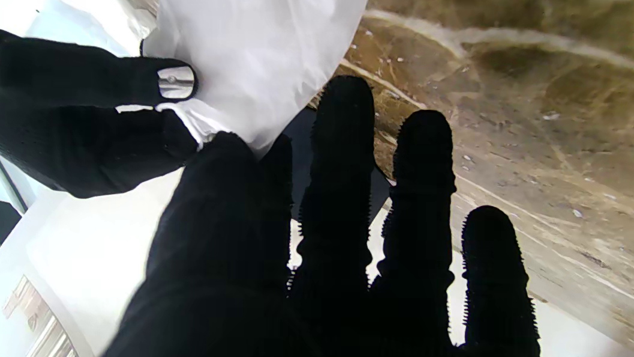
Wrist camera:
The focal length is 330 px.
(1) Is the spot at (543,213) nearer to the camera than the spot at (619,356), or the other way round? Answer in a sentence.
Solution: When the spot at (619,356) and the spot at (543,213) are compared by distance to the camera, the closer is the spot at (543,213).
(2) Is the spot at (526,234) nearer to the camera than the spot at (133,17), or the other way round? Answer in a sentence.
Solution: When the spot at (133,17) and the spot at (526,234) are compared by distance to the camera, the closer is the spot at (526,234).
(3) Is the spot at (107,128) nearer to the camera than the spot at (128,76), or the other way round? Answer in a sentence.
Solution: When the spot at (128,76) and the spot at (107,128) are compared by distance to the camera, the closer is the spot at (128,76).
(4) Depth of the spot at (17,289) from the viewer, in inches? A rough figure will do. Answer in a sentence.
Solution: The spot at (17,289) appears at a camera distance of 34 inches.
